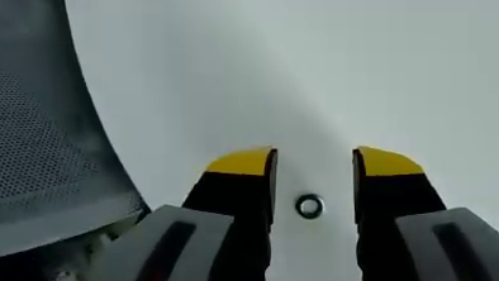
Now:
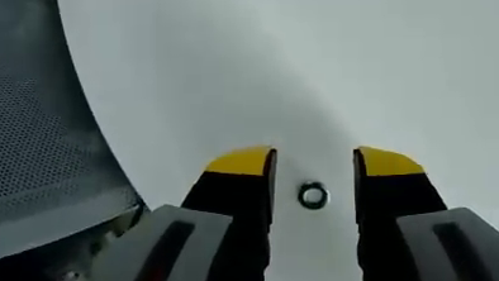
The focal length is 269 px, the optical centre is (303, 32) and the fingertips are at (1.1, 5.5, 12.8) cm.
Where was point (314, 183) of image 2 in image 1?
[310, 194]
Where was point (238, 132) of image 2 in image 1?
[238, 135]
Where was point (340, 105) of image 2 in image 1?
[337, 119]
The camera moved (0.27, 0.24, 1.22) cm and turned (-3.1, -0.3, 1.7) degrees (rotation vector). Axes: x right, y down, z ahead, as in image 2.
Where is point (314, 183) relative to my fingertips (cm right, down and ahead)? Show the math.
Match in image 1: (310, 194)
Lens distortion: too large to triangulate
Estimated depth ≈ 15.0 cm
Right of the camera ≈ 0.7 cm
Down from the camera ≈ 9.5 cm
Offset = (right, down, depth) - fingertips = (0.7, 9.5, 15.0) - (1.1, 5.5, 12.8) = (-0.4, 4.0, 2.2) cm
Between the fingers? no
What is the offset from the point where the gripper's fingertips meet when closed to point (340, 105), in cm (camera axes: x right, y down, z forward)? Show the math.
Match in image 1: (337, 119)
Lens distortion: small
Corrected for the turn = (337, 119) rotated by (3.1, 0.3, -1.7) degrees = (340, 102)
Shift in y = 102 - 105 = -3 px, too small to triangulate
Estimated depth ≈ 16.5 cm
Right of the camera ≈ 2.3 cm
Down from the camera ≈ 4.7 cm
Offset = (right, down, depth) - fingertips = (2.3, 4.7, 16.5) - (1.1, 5.5, 12.8) = (1.2, -0.8, 3.7) cm
Between the fingers? no
